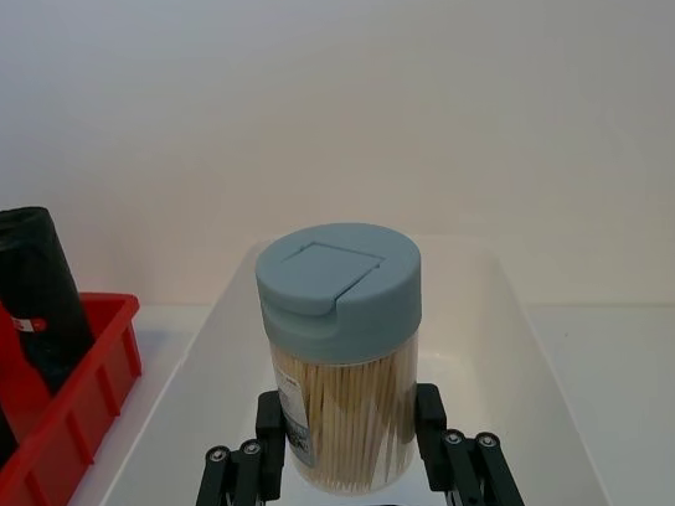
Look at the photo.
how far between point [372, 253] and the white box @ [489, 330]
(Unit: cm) 25.0cm.
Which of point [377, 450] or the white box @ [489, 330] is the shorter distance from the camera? Point [377, 450].
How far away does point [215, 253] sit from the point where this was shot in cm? 49.5cm.
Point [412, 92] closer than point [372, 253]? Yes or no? No.
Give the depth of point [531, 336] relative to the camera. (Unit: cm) 26.8cm.
